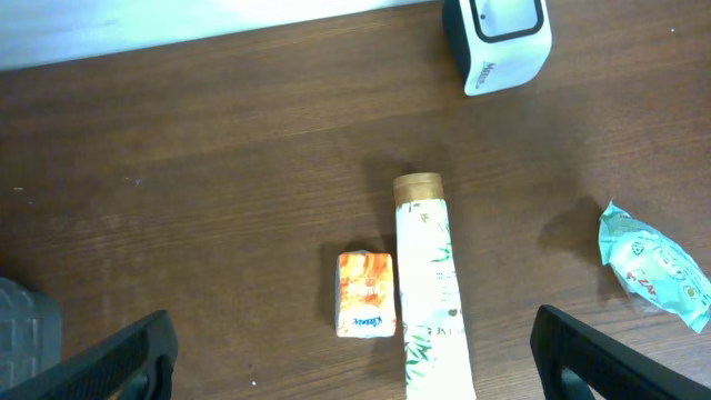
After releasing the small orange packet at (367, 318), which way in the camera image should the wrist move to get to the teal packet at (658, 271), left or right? right
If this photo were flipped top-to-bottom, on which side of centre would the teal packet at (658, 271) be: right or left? right
